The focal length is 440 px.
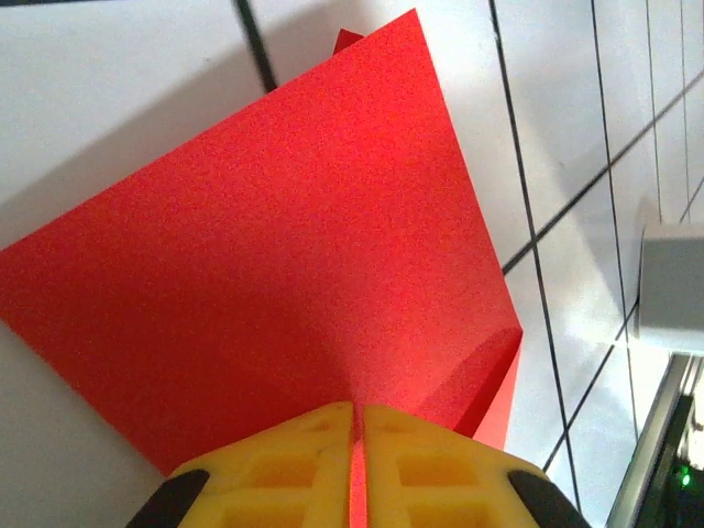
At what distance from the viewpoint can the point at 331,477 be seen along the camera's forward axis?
0.063 m

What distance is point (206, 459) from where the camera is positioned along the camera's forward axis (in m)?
0.068

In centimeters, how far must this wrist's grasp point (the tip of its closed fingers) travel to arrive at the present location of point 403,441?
2.3

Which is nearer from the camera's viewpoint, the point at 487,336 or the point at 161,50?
the point at 161,50

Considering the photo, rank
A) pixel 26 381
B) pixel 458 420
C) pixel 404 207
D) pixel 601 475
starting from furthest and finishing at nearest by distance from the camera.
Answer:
pixel 601 475 → pixel 458 420 → pixel 404 207 → pixel 26 381

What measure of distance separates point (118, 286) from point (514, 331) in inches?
4.64

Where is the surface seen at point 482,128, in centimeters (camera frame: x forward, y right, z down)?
(14.6, 4.4, -4.7)

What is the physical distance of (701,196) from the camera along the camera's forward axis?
0.431 metres

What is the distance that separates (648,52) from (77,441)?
0.359 metres

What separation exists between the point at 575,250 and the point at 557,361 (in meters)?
0.054

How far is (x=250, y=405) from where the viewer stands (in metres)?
0.081

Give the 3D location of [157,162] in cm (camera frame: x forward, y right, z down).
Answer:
(6.8, -3.0, -1.6)

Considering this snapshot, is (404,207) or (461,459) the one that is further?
(404,207)

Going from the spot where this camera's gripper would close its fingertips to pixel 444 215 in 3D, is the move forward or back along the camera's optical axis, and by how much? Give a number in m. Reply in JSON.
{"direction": "forward", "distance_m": 0.018}

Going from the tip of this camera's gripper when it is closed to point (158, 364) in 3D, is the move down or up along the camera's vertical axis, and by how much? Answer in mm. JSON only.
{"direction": "up", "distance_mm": 18}

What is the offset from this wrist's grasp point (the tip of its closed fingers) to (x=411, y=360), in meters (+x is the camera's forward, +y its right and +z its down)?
(0.014, 0.014, -0.011)

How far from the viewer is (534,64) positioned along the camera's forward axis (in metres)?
0.170

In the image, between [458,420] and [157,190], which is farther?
[458,420]

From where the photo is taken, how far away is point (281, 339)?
0.274 feet

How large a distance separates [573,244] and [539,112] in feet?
0.221

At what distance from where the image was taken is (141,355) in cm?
6.9

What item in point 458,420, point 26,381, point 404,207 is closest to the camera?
point 26,381

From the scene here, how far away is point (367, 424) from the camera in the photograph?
0.079 metres

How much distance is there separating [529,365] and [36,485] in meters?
0.166

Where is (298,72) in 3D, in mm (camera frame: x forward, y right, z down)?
(94, -11, -42)

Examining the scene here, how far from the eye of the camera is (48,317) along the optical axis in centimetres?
6.1
